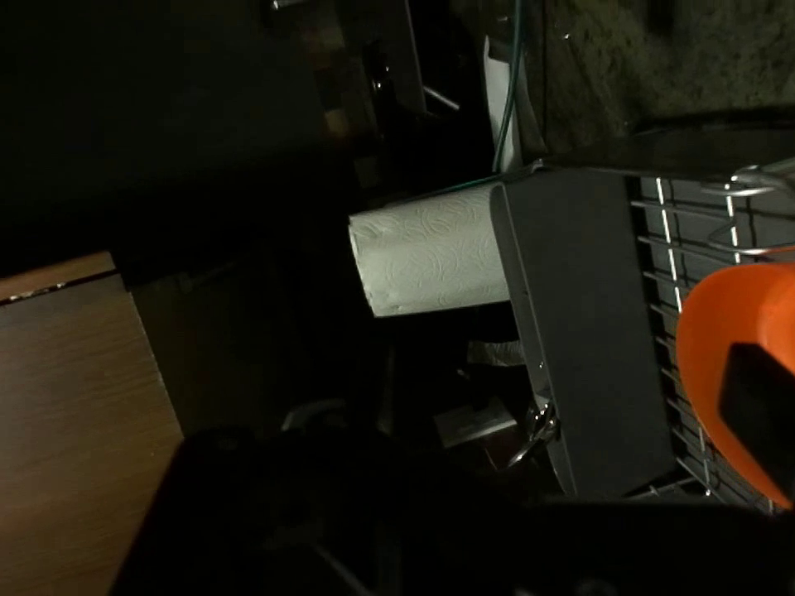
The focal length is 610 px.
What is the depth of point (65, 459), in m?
0.60
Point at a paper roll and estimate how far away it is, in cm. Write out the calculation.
Pixel: (431, 253)
Edge pixels: (423, 199), (439, 310)
Size in the image = sqrt((439 - 423)^2 + (310 - 199)^2) = 112 px
True size ≈ 13.2 cm
Depth = focal length * true size / size in the image = 610 * 13.2 / 112 = 71.9 cm
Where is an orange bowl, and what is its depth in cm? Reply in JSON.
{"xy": [721, 330], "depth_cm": 34.4}
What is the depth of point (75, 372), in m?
0.59
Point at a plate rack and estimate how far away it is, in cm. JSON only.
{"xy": [672, 249], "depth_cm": 46.5}
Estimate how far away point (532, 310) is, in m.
0.49
